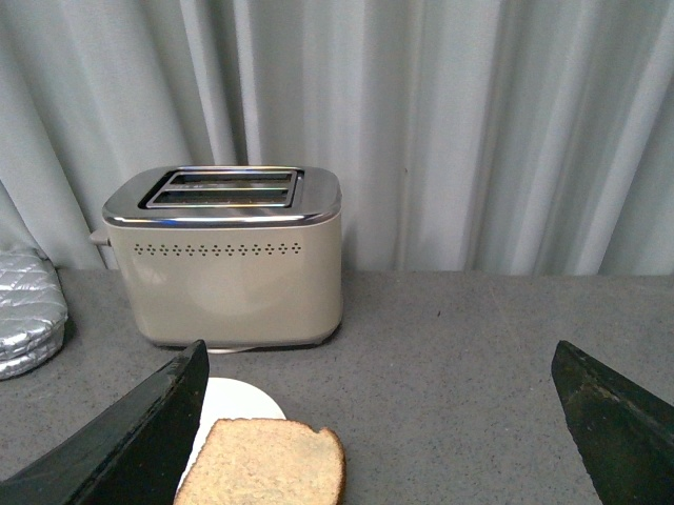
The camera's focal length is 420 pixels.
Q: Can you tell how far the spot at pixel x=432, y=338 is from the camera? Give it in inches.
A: 20.7
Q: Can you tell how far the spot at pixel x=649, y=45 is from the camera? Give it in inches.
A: 19.6
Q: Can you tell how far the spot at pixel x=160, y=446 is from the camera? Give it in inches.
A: 3.0
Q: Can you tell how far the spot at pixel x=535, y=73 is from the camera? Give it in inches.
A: 21.6
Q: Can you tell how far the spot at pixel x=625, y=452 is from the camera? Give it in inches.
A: 3.0
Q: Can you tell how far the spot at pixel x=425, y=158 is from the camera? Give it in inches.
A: 24.3
